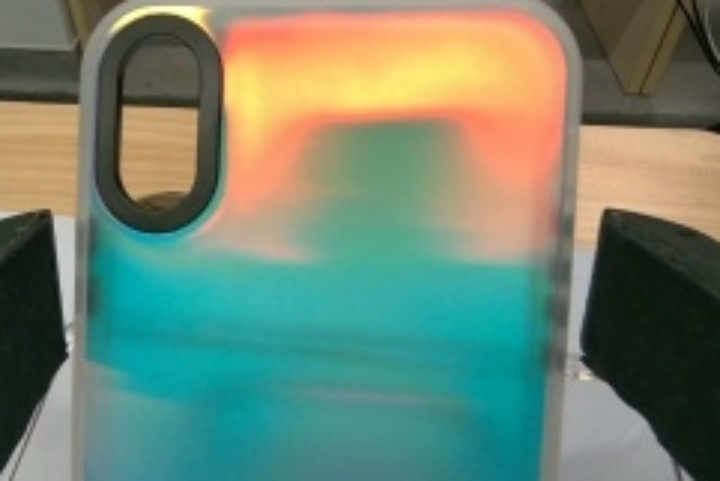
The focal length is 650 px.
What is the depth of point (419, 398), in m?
0.082
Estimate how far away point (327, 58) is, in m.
0.076
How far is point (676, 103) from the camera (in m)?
1.298
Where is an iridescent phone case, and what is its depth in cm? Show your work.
Pixel: (318, 312)
Opposite edges: (79, 276), (566, 276)
Size in pixels = 566 - 79 = 487 px
Physical size: about 6.0 cm
Distance from the camera = focal length * physical size / size in pixels = 650 * 6.0 / 487 = 8.0 cm
